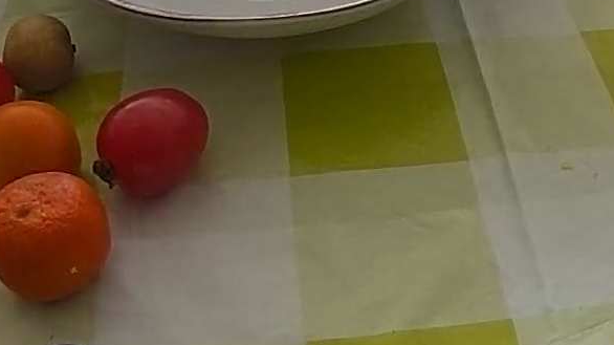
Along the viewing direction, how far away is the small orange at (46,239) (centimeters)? Roughly 19.2 cm.
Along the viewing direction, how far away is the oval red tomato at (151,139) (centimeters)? Roughly 22.0 cm.
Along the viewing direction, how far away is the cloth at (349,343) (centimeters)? Roughly 20.1 cm.
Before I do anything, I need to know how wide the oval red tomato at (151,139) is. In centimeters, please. Roughly 3.0 cm.
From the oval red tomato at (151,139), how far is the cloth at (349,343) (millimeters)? Roughly 81 mm.
